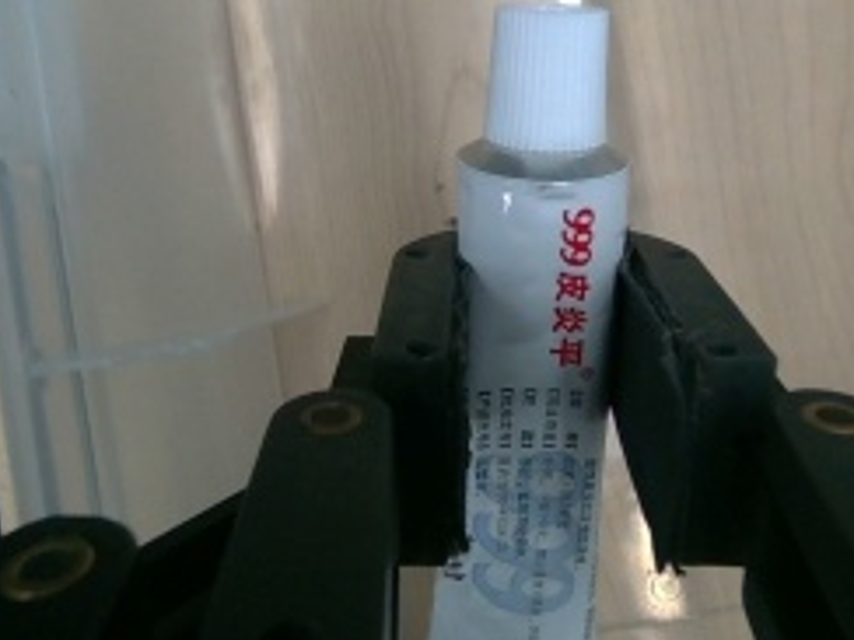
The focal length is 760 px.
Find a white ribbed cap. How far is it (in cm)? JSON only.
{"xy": [544, 103], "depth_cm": 9.1}
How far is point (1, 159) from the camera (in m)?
0.185
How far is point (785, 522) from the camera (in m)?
0.068
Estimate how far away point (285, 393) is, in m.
0.188
